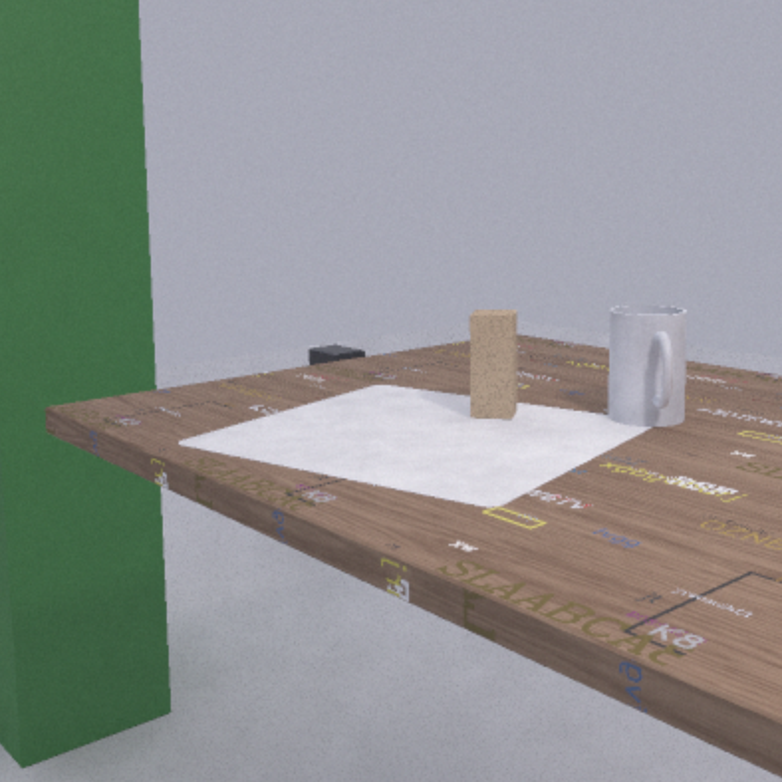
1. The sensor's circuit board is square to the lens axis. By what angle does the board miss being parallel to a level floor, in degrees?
78°.
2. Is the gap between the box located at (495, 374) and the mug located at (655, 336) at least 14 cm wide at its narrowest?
No.
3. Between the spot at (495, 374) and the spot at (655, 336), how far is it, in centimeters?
16 cm.
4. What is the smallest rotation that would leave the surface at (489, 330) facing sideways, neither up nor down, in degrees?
0°.
